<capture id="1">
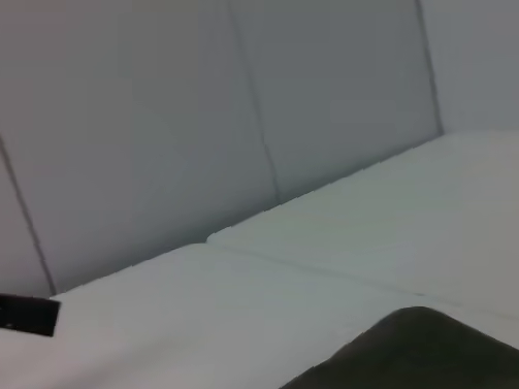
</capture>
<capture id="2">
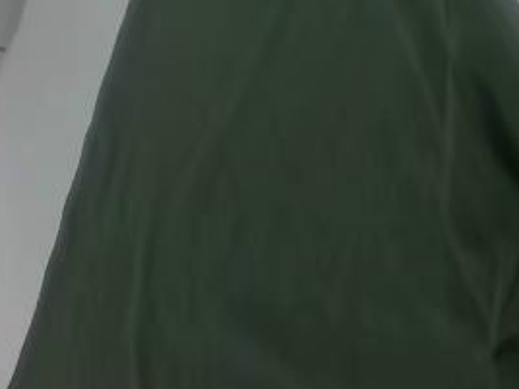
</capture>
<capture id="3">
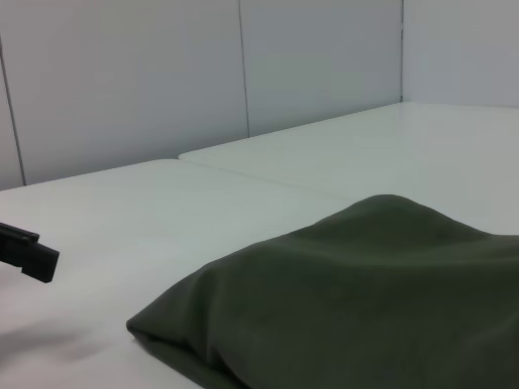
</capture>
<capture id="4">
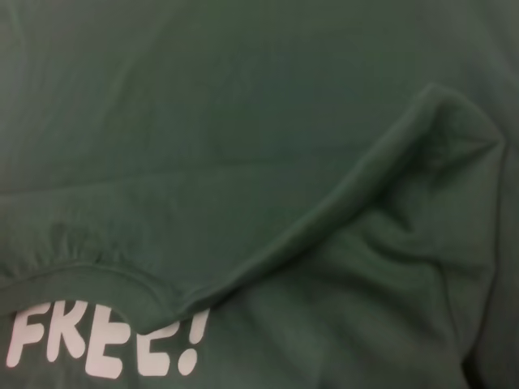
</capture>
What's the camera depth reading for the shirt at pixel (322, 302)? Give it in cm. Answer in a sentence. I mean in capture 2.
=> The camera is 39.8 centimetres from the shirt at pixel (322, 302).
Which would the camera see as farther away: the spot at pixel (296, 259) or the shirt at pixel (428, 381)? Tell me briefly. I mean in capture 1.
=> The spot at pixel (296, 259), by depth.
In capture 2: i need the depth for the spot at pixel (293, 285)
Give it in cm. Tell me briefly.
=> Depth: 42.2 centimetres.
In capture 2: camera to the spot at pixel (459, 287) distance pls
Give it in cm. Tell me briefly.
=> 31.8 centimetres or so.
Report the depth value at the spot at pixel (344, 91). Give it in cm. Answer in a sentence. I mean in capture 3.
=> That's 122.2 centimetres.
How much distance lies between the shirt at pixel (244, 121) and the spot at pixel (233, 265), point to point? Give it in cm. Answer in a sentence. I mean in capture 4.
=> It comes to 9.3 centimetres.
